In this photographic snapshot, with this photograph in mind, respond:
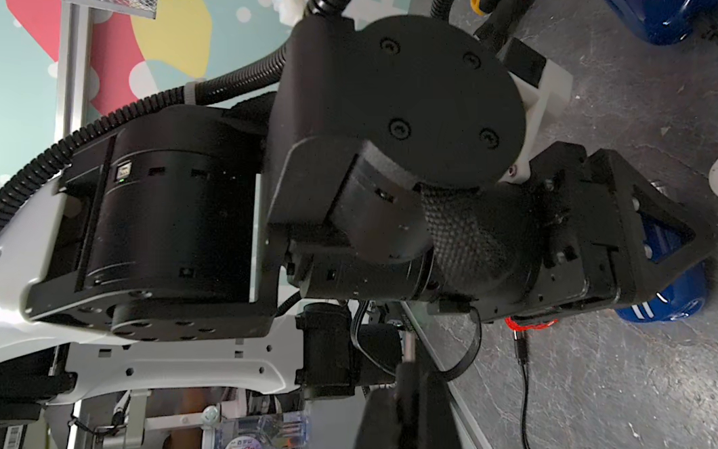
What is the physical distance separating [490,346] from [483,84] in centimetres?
32.4

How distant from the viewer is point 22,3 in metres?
0.581

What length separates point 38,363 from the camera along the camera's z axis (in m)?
0.353

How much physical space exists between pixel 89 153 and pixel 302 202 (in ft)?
0.355

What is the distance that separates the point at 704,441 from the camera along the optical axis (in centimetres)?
23.7

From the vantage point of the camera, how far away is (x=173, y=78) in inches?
26.08

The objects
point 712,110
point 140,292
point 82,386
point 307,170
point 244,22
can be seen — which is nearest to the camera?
point 307,170

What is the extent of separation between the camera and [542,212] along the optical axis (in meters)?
0.203

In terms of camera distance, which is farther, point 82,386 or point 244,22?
point 244,22

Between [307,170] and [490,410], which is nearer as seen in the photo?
[307,170]

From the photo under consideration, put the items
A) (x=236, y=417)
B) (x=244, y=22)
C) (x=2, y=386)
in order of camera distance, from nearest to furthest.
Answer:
(x=2, y=386), (x=244, y=22), (x=236, y=417)

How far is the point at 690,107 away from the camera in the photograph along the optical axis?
0.242 m

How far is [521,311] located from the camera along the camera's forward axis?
21.9 centimetres

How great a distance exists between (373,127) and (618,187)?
145 mm

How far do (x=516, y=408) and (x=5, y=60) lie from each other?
0.703 meters

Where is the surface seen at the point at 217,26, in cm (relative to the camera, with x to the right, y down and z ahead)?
(-20.1, -26.8, 64.7)

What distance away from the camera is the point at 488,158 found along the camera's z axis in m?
0.123

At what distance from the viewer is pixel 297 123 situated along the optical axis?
0.119 m

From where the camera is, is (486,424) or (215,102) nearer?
(215,102)

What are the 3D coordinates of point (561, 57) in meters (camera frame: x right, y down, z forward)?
(0.163, -0.126, 0.340)

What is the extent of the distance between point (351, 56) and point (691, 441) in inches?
10.45

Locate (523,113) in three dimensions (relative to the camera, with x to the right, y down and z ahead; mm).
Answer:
(51, -32, 132)

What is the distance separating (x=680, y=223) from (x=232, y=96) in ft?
0.748
